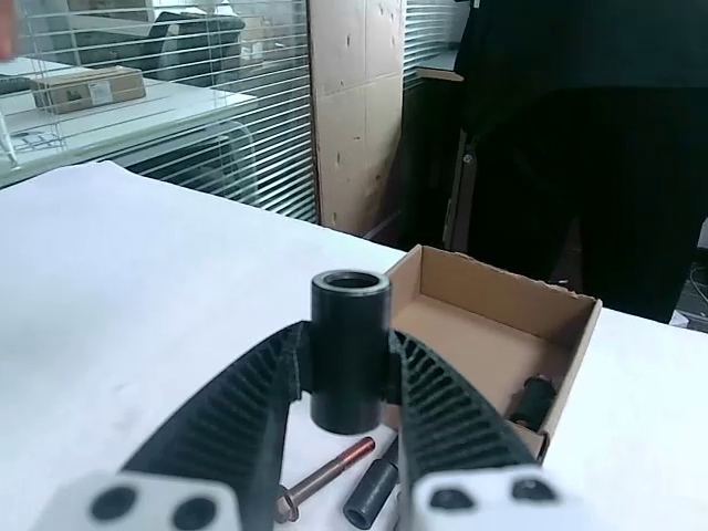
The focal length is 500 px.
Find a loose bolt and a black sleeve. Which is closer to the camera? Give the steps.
Loose bolt: at (328, 474), depth ≈ 29.2 cm
Black sleeve: at (347, 331), depth ≈ 12.0 cm
Compare the depths: 12.0 < 29.2
Closer: black sleeve
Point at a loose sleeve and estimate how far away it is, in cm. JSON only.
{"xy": [371, 493], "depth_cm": 27.4}
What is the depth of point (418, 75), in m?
1.452
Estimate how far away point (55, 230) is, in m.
0.536
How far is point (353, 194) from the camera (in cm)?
129.7
